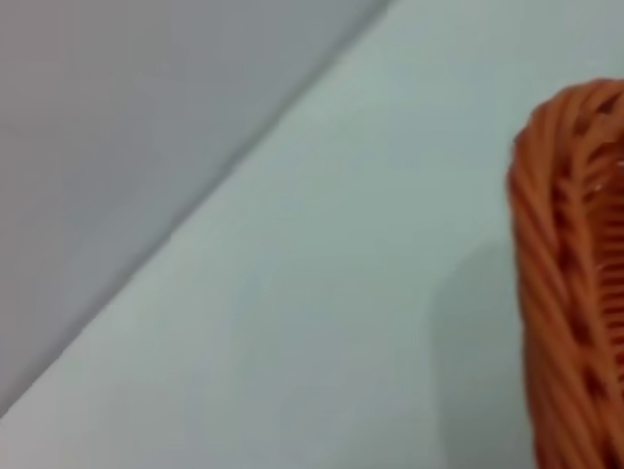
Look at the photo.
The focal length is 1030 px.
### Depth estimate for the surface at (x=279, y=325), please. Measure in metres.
Depth: 0.398 m.

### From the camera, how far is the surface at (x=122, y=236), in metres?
Close to 0.418 m.

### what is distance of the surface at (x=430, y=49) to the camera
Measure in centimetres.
44.1 cm.

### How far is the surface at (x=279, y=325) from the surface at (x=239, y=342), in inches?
roughly 0.7 in

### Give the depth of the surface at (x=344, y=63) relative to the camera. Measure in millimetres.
451 mm, roughly.

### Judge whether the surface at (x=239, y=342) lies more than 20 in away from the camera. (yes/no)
No

